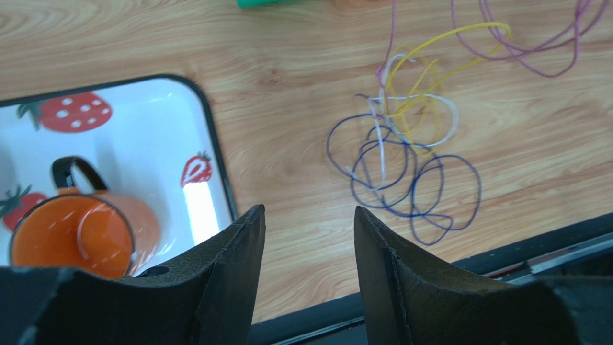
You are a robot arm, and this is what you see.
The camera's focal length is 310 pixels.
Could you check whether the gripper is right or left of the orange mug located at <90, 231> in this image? right
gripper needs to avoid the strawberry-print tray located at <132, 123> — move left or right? right
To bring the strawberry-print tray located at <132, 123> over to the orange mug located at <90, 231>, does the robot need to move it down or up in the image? down
